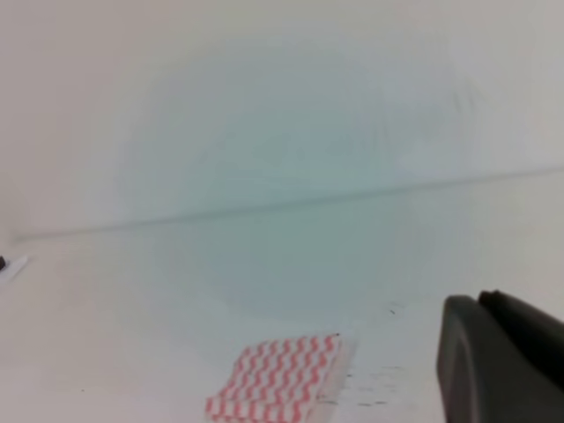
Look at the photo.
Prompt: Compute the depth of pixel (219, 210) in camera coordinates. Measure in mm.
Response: 873 mm.

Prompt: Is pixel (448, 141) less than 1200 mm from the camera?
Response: Yes.

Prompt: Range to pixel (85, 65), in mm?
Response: 788 mm.

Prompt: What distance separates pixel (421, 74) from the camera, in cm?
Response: 68.6 cm.

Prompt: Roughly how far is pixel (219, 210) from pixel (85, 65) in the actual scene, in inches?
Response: 11.5 in.

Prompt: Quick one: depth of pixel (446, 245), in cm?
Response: 62.5 cm.

